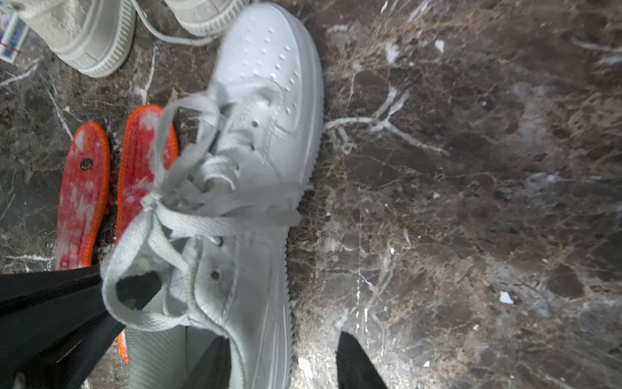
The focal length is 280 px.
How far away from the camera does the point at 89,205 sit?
25.6 cm

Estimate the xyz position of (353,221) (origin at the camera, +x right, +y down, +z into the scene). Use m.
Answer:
(0.030, 0.018, 0.207)

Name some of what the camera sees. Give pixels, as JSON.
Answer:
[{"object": "grey woven fabric insole", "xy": [152, 381]}]

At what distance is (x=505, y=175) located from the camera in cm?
18.7

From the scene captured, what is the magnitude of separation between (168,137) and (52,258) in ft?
0.68

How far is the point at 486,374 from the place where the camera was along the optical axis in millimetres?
182

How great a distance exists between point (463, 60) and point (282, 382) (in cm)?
23.1

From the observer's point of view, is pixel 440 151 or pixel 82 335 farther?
pixel 440 151

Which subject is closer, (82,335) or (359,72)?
(82,335)

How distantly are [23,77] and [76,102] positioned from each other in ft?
0.40

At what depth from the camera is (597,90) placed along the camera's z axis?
17.9 centimetres

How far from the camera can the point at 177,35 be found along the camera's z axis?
0.856 ft

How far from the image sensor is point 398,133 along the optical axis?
20.4 centimetres

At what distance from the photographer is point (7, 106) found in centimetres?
32.9

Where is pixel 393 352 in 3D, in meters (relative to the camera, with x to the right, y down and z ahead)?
(0.055, 0.099, 0.195)

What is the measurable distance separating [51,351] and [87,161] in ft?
0.72

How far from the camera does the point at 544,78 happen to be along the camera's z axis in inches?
7.30

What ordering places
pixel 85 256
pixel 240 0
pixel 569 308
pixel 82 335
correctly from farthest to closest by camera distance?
1. pixel 85 256
2. pixel 240 0
3. pixel 569 308
4. pixel 82 335
